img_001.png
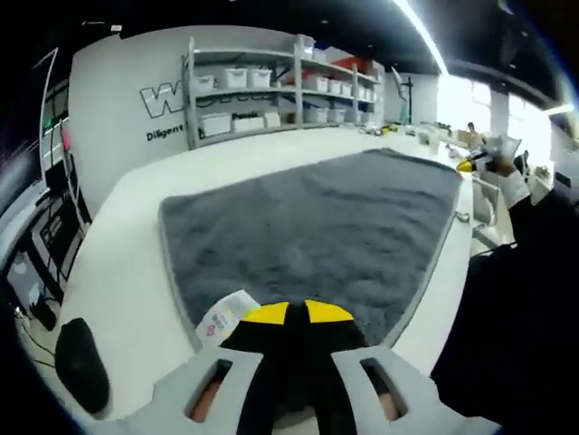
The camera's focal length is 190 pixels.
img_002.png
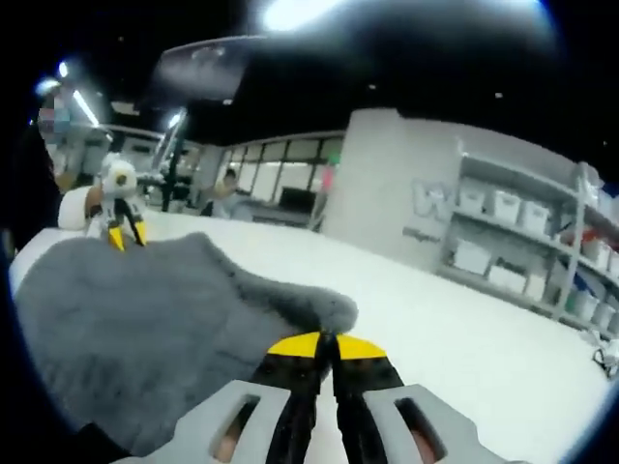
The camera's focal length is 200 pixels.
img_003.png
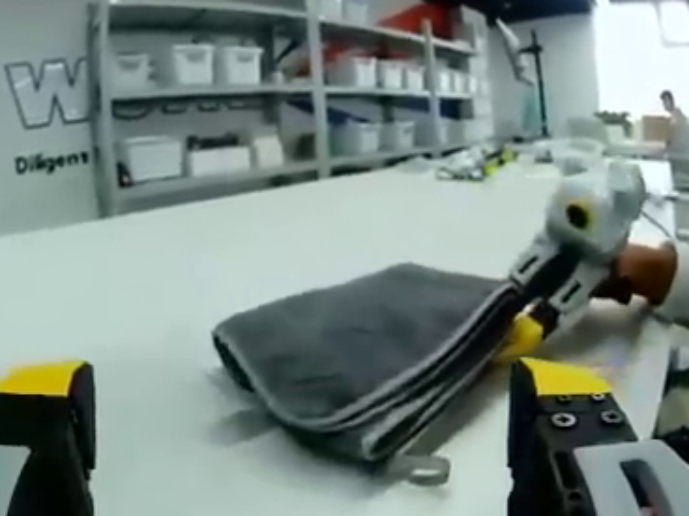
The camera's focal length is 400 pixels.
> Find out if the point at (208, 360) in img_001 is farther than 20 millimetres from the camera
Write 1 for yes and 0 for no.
1
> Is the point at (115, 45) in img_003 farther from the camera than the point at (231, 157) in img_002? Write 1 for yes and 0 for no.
0
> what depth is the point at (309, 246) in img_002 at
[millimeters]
716
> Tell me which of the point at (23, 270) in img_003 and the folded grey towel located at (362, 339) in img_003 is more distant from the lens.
point at (23, 270) in img_003
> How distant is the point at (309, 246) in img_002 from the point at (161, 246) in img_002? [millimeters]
503
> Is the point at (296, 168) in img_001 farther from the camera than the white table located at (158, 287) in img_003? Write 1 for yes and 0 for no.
0
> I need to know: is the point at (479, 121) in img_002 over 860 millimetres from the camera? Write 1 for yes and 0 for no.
1
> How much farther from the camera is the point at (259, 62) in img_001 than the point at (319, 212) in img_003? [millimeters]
1281
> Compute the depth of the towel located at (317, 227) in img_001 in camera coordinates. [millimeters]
222
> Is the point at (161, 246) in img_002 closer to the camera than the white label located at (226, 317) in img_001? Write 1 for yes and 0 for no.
0
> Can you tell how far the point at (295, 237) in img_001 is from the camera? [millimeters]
206
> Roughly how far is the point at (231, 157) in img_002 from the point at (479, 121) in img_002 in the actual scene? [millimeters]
6514
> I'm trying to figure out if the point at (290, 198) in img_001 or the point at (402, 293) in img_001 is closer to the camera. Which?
point at (402, 293) in img_001
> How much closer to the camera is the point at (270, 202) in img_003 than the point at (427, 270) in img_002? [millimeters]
1168
